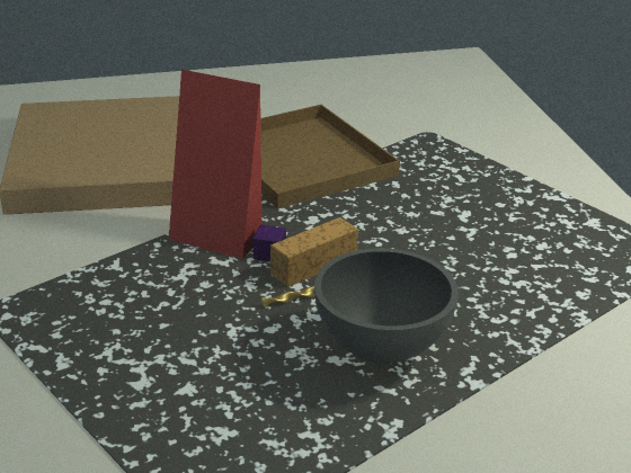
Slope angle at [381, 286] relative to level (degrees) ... 61 deg
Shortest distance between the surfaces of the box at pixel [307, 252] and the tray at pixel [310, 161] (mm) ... 83 millimeters
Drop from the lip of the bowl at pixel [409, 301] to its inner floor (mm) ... 51 millimeters
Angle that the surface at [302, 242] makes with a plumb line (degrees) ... 90 deg
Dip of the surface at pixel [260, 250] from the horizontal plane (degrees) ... 90 deg
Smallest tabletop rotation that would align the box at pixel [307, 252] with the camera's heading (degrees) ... 51 deg
